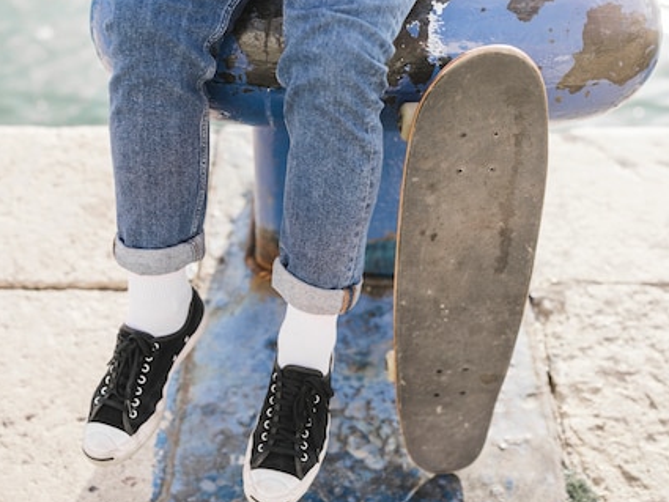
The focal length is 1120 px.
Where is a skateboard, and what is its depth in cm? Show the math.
Location: (465, 247)
Endpoints: (436, 471), (493, 46)
Apparent size = sqrt((493 - 436)^2 + (471 - 46)^2) = 429 px
Actual size ≈ 60.4 cm
Distance = focal length * actual size / apparent size = 1120 * 60.4 / 429 = 157.7 cm
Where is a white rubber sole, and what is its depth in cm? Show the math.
Location: (150, 422)
Endpoints: (106, 463), (205, 317)
Apparent size = sqrt((205 - 106)^2 + (463 - 317)^2) = 176 px
Actual size ≈ 25.8 cm
Distance = focal length * actual size / apparent size = 1120 * 25.8 / 176 = 164.2 cm
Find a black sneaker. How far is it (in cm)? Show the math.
Location: (136, 387)
Endpoints: (93, 460), (195, 291)
Apparent size = sqrt((195 - 93)^2 + (460 - 291)^2) = 197 px
Actual size ≈ 29.0 cm
Distance = focal length * actual size / apparent size = 1120 * 29.0 / 197 = 164.9 cm
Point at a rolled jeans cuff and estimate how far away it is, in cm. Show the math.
Location: (159, 257)
Endpoints: (115, 260), (203, 252)
Apparent size = sqrt((203 - 115)^2 + (260 - 252)^2) = 88 px
Actual size ≈ 12.6 cm
Distance = focal length * actual size / apparent size = 1120 * 12.6 / 88 = 160.4 cm
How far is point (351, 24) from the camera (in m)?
1.469
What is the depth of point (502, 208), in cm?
157.2
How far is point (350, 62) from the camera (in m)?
1.464
